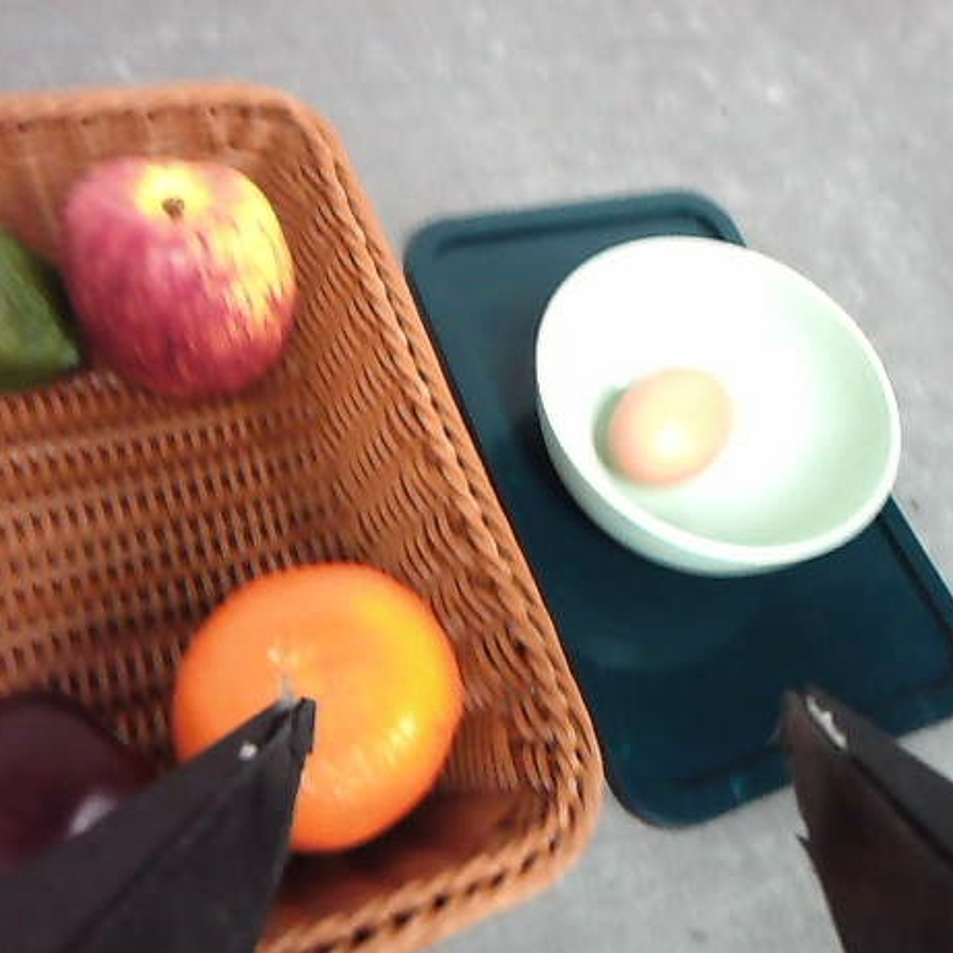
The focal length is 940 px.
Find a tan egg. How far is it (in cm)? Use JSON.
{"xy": [670, 422], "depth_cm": 37.5}
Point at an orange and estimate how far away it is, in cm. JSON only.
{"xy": [340, 635], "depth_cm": 25.0}
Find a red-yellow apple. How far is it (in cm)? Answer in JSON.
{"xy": [174, 249], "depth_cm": 28.4}
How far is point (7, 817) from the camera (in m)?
0.213
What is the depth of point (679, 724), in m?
0.338
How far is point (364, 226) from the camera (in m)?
0.330
